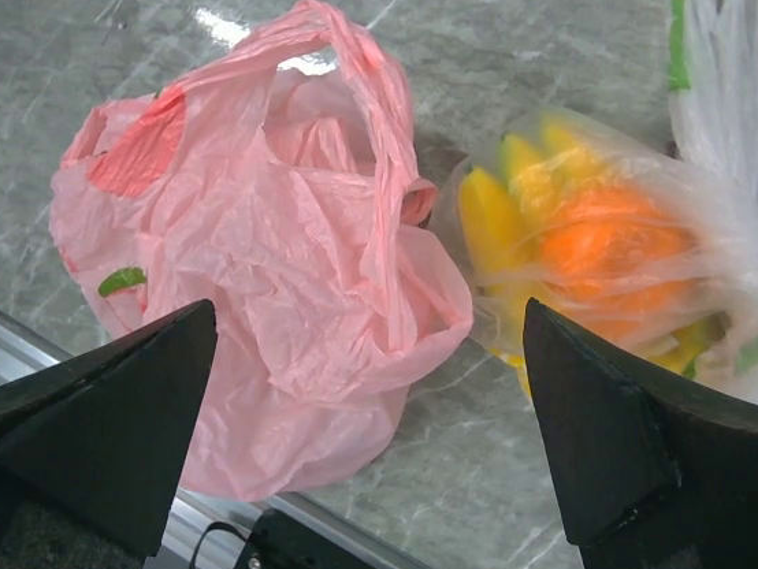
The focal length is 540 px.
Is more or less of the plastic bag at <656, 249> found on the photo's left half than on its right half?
less
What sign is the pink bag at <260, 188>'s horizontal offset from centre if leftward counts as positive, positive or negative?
positive
